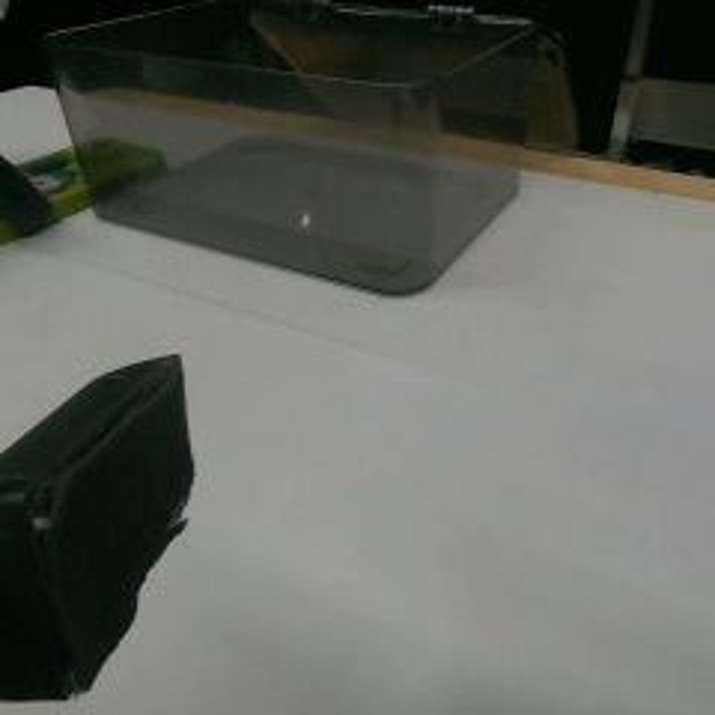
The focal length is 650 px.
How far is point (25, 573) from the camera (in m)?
0.06
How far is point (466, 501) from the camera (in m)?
0.21
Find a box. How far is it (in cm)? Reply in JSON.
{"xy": [329, 114], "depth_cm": 27.0}
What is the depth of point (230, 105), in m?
0.29
